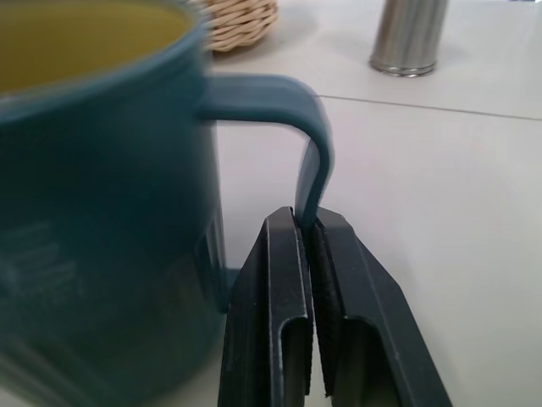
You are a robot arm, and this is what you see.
Operator: what depth is the spot at (278, 283) at
[a] 6.2 cm [b] 11.4 cm
Robot: [a] 6.2 cm
Operator: Work out how far the spot at (342, 260) is from the camera's viewpoint.
[a] 3.3 cm [b] 6.6 cm
Robot: [b] 6.6 cm
Operator: If I'm looking through this camera, how far away is the spot at (264, 18)?
[a] 15.5 cm [b] 32.6 cm
Robot: [b] 32.6 cm
Operator: Find out if the spot at (328, 218) is farther than 20 cm from the camera
[a] Yes [b] No
Robot: [b] No
Operator: What depth would a depth sensor at the camera report for the spot at (375, 259)?
[a] 6.9 cm [b] 3.5 cm
Robot: [a] 6.9 cm
Operator: how far away is the spot at (409, 87) from the camera in this shot
[a] 155.3 cm [b] 88.3 cm [c] 28.5 cm [d] 50.2 cm
Robot: [c] 28.5 cm
Operator: Say the depth of the spot at (390, 22).
[a] 48.5 cm [b] 26.9 cm
Robot: [b] 26.9 cm
